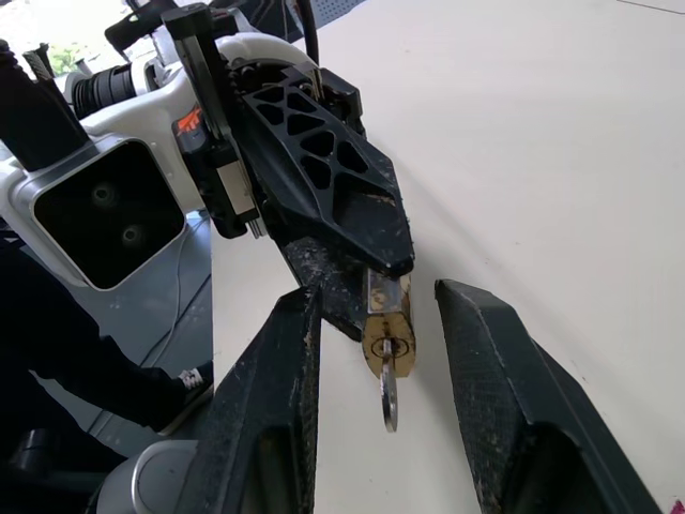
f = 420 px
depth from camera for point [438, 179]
28.2 cm
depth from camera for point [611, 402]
15.9 cm
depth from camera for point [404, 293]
8.8 cm
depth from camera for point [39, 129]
12.3 cm
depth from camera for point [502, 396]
6.4 cm
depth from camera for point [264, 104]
11.4 cm
